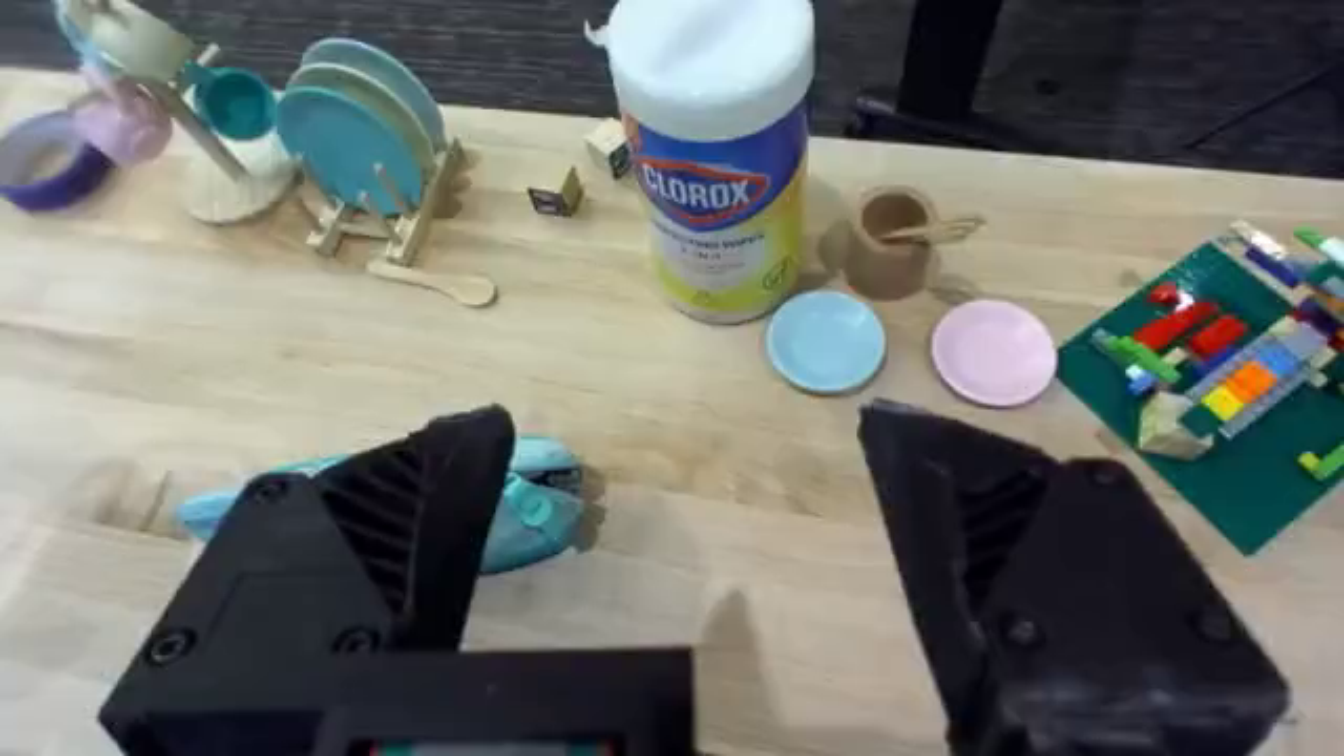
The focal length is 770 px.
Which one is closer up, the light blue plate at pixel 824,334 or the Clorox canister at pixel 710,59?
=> the Clorox canister
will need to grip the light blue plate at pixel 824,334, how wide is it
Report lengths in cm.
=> about 7.9 centimeters
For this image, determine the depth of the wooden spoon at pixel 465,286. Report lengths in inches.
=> about 23.2 inches
